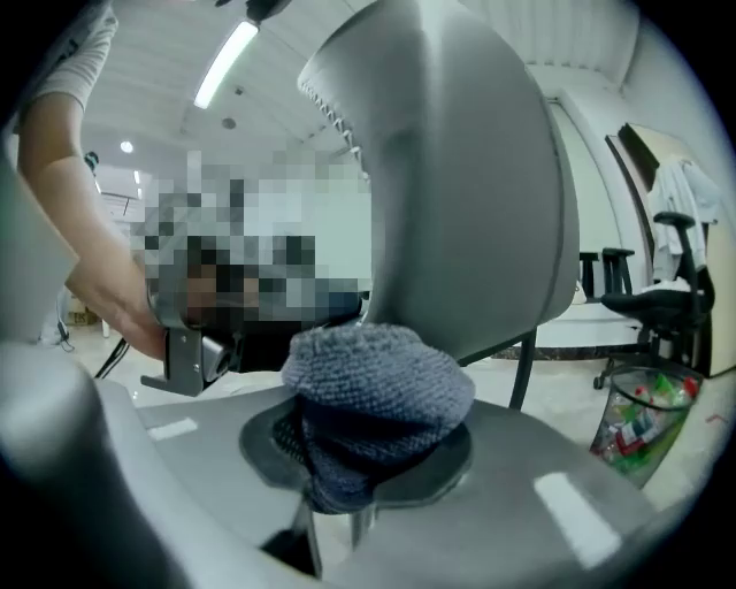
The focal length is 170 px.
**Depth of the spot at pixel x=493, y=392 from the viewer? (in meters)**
0.652 m

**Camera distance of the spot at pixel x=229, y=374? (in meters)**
0.751 m

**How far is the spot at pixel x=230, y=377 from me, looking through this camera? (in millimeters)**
722 mm

